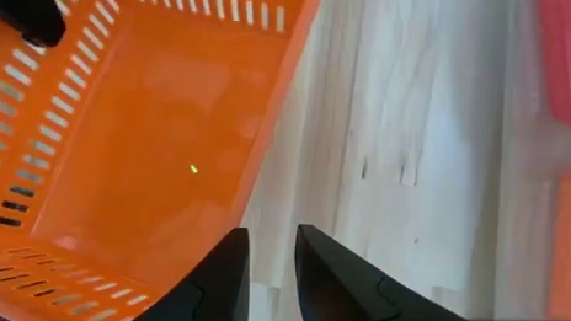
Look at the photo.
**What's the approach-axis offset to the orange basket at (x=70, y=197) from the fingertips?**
7.3 cm.

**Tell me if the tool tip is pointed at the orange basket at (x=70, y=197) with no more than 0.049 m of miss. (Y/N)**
N.

